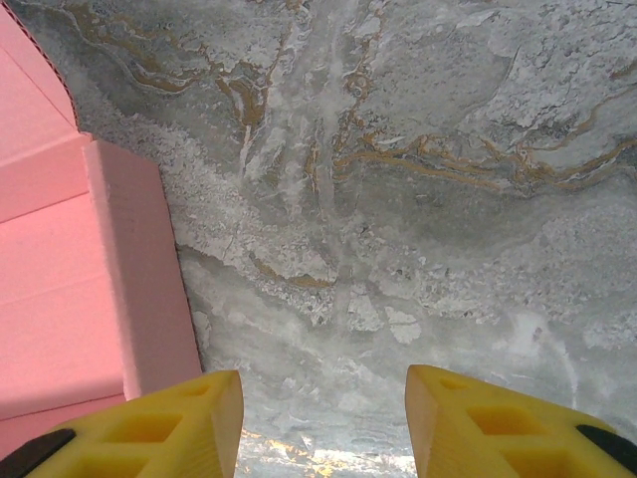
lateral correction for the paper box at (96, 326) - Left
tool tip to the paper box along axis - 3 inches
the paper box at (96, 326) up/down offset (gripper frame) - Down: 2 inches
